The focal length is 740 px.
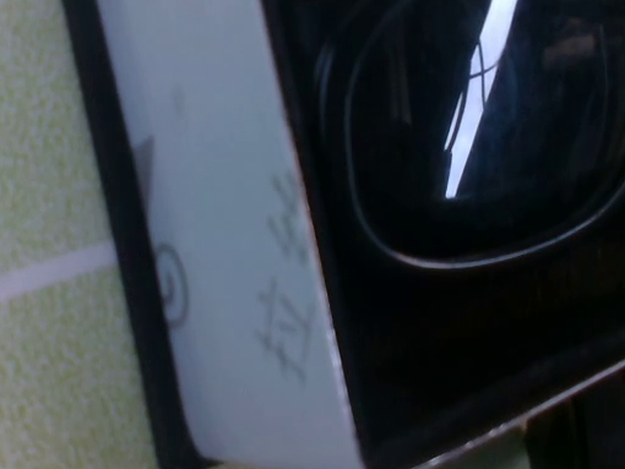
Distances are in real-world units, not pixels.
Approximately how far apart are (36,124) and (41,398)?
0.112 ft

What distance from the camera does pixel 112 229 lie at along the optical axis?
9.6cm

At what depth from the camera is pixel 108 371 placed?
0.308ft

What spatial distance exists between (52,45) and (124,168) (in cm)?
1.9

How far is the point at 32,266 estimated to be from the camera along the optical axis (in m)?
0.091

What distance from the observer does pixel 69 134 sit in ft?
0.316

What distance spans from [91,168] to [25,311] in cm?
2.0

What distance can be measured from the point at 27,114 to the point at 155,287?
0.089ft

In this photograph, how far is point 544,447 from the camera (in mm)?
104

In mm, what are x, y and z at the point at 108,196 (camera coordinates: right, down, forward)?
(-27, -5, 96)

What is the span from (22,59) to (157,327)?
3.8 centimetres

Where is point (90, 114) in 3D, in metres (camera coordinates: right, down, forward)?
(-0.029, -0.016, 0.097)

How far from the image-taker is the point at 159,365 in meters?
0.096

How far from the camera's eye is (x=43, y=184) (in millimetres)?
93

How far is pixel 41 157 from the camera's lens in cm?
9.4

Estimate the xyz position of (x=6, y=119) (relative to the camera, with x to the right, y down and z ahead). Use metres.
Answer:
(-0.038, -0.014, 0.092)

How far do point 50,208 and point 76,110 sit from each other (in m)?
0.014

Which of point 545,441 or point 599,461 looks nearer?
point 599,461

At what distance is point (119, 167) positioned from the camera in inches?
3.81
